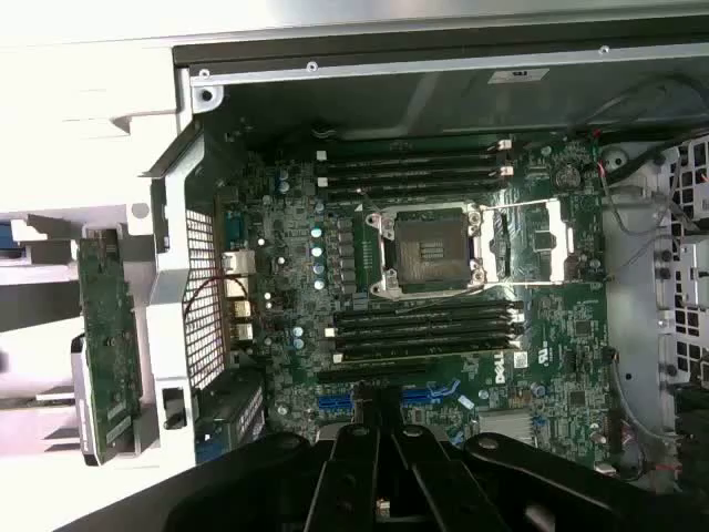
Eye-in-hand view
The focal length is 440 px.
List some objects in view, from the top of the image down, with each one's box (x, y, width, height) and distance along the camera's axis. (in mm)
black cable: [598, 116, 111, 31]; 366 mm
black cable: [606, 126, 103, 60]; 367 mm
green circuit board: [218, 135, 391, 332]; 348 mm
green circuit board: [73, 229, 69, 235]; 307 mm
black cable: [612, 358, 64, 85]; 358 mm
black cable: [616, 420, 32, 62]; 360 mm

